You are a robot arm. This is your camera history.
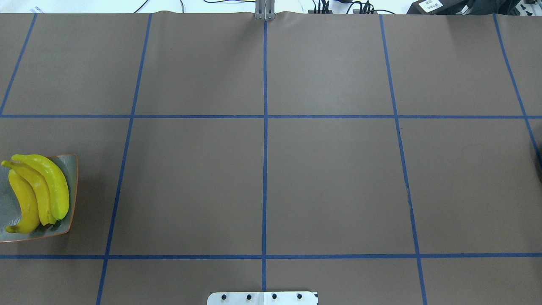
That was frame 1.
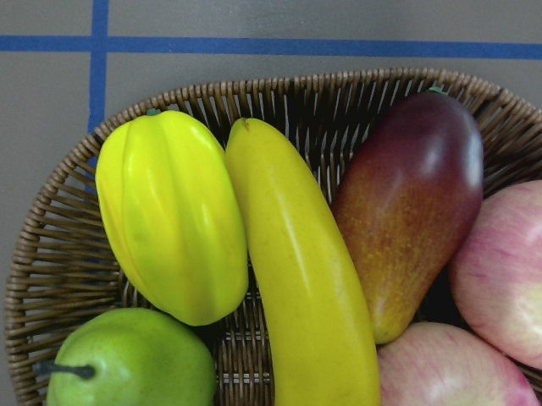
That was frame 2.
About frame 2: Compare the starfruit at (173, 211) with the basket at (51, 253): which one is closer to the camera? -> the starfruit
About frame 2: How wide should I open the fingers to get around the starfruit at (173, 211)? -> It measures about 5.9 cm.
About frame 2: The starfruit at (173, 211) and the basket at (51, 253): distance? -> Roughly 8.9 cm.
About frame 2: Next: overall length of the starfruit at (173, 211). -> I'd guess 10.0 cm.
